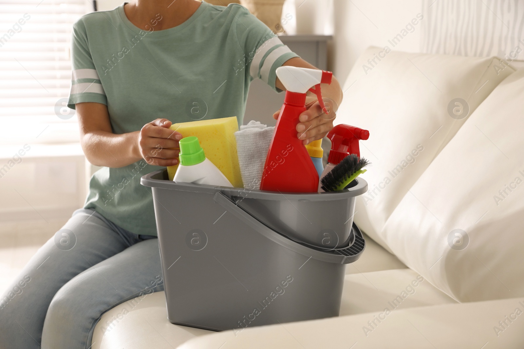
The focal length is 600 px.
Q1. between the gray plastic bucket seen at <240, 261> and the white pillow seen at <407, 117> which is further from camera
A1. white pillow

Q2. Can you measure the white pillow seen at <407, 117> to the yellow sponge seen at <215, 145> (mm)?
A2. 579

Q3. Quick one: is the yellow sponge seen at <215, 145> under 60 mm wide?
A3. no

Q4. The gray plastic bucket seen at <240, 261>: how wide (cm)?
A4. 32.8

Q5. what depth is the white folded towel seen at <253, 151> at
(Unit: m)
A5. 0.996

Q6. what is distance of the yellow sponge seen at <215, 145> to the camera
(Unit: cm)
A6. 101.4

